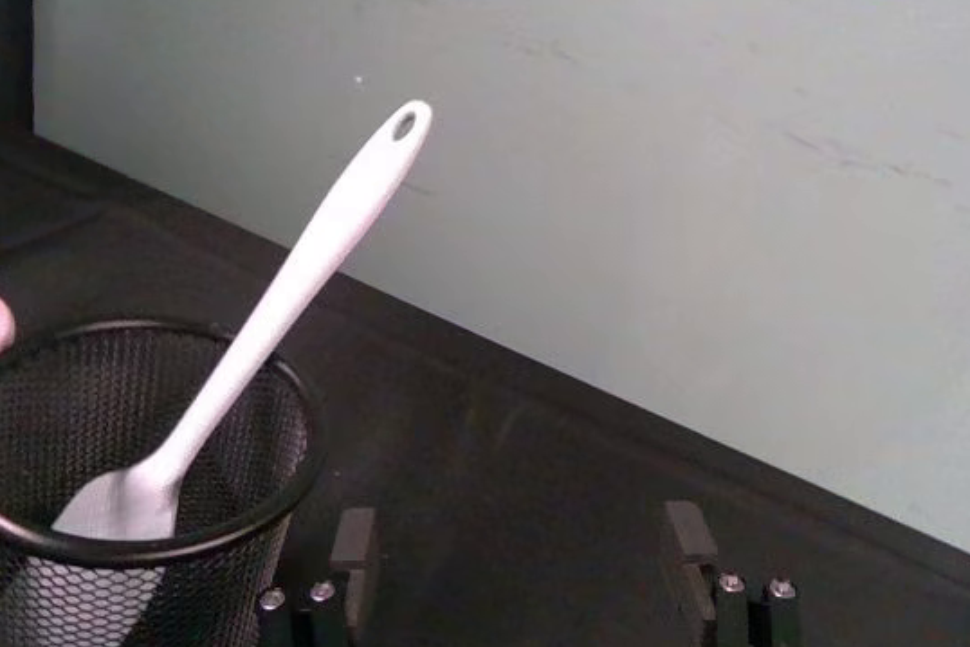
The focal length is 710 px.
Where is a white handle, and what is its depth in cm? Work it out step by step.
Pixel: (361, 191)
Opposite edges: (157, 479), (425, 103)
Apparent size = sqrt((425 - 157)**2 + (479 - 103)**2) = 462 px
Physical size ~ 13.6 cm
Distance from the camera = focal length * physical size / apparent size = 710 * 13.6 / 462 = 20.9 cm
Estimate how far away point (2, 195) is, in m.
0.429
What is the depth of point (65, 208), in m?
0.436
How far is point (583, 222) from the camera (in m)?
0.731
